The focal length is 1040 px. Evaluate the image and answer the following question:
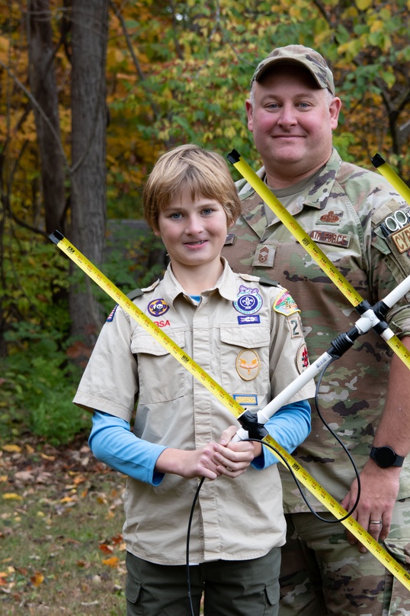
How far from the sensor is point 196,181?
2.80 m

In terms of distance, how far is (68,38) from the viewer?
49.9ft

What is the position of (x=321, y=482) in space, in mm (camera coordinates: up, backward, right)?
(-517, -3055, 344)

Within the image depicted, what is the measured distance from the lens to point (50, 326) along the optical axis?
1242 cm

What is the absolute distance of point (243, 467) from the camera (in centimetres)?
255

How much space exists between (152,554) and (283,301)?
78 centimetres

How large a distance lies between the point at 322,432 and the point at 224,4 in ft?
25.6

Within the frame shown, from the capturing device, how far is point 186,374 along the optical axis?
2777 mm

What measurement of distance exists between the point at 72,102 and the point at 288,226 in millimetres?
9526

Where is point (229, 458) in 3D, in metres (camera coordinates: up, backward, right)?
(-0.37, -2.53, 0.06)

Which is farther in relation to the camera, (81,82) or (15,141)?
(15,141)

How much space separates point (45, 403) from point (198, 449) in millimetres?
8524

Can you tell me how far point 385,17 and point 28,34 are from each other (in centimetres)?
474

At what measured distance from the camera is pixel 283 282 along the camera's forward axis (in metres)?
3.12

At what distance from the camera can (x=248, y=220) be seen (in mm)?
3275

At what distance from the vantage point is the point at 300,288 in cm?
310

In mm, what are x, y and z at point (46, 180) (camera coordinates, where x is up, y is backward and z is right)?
(1466, -12500, -1840)

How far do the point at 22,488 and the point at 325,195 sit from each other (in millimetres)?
6622

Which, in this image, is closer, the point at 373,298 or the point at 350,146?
the point at 373,298

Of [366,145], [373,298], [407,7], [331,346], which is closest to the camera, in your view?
[331,346]

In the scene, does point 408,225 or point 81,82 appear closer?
point 408,225

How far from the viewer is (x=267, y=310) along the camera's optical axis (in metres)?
2.89

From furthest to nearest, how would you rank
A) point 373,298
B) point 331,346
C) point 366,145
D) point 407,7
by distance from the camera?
point 366,145 → point 407,7 → point 373,298 → point 331,346
